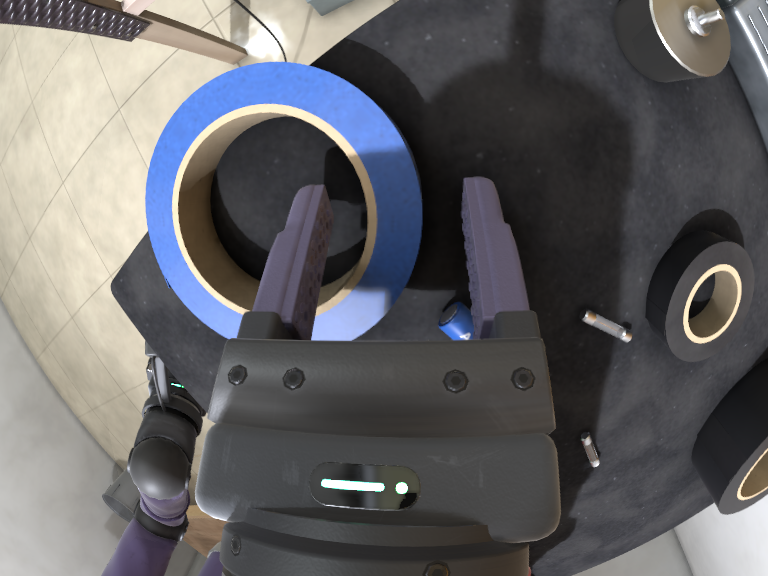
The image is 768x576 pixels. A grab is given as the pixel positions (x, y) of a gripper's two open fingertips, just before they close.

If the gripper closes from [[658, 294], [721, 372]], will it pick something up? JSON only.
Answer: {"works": false, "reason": "finger_hits_object"}

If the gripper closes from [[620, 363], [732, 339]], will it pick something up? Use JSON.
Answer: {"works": false, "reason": "slips"}

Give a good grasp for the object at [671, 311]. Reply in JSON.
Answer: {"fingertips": [[654, 361], [733, 219]]}

